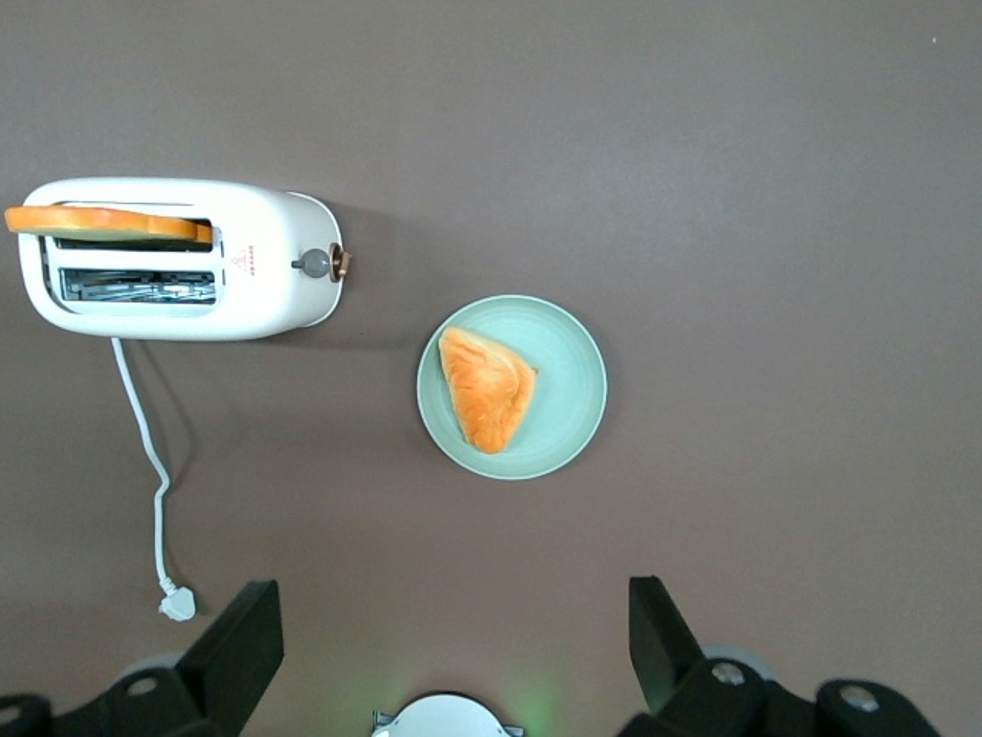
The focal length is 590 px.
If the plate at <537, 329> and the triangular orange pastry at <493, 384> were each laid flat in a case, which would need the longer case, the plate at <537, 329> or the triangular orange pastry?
the plate

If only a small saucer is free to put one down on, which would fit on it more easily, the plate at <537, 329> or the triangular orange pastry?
the triangular orange pastry

